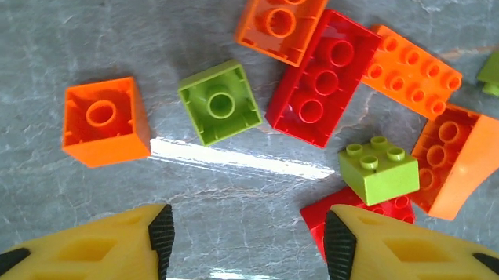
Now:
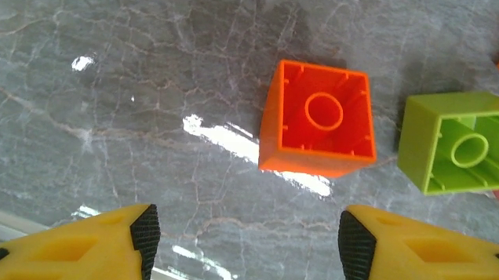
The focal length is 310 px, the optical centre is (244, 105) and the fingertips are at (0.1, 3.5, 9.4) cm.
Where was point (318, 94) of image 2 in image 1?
[97, 102]
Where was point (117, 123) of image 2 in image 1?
out of view
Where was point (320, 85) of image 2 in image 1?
[98, 96]
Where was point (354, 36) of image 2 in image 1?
[122, 53]
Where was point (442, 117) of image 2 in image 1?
[180, 89]
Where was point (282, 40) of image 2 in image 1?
[73, 73]
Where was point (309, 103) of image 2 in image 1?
[90, 111]
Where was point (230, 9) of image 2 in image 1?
[25, 65]
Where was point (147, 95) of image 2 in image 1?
out of view
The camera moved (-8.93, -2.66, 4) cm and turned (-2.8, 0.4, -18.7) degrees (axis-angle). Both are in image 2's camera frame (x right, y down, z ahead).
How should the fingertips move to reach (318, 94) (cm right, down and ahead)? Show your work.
In image 1: (97, 102)
Lens distortion: small
With the camera's turn undone = (97, 102) rotated by (2.8, -0.4, 18.7) degrees = (105, 39)
Disparity in x = 105 - 318 = -213 px
Pixels from centre = 105 - 244 = -139 px
Depth = (focal length * move right - pixels from centre * move ahead) / disparity = (310 * (-8.93) - (-139) * 4) / (-213) = (-2768.3 - (-556)) / (-213) = -2212.3 / (-213) = 10.4 cm
Right of the camera = (x - centre x) * depth / focal length = (318 - 244) * 10.4 / 310 = 2.5 cm
Down from the camera = (y - centre y) * depth / focal length = (94 - 105) * 10.4 / 310 = -0.4 cm
From the fingertips = (right, down, depth) - fingertips = (2.5, -0.4, 10.4) - (0.1, 3.5, 9.4) = (2.4, -3.9, 1.0) cm
Would closing now pinch that exact spot? no
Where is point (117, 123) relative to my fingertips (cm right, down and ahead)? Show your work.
In image 1: out of view, so can't triangulate
Depth by eye ~ 11.7 cm
Right of the camera = (x - centre x) * depth / focal length = (117 - 244) * 11.7 / 310 = -4.8 cm
Down from the camera = (y - centre y) * depth / focal length = (123 - 105) * 11.7 / 310 = 0.7 cm
From the fingertips = (right, down, depth) - fingertips = (-4.8, 0.7, 11.7) - (0.1, 3.5, 9.4) = (-4.9, -2.8, 2.3) cm
Would closing now pinch that exact spot? no
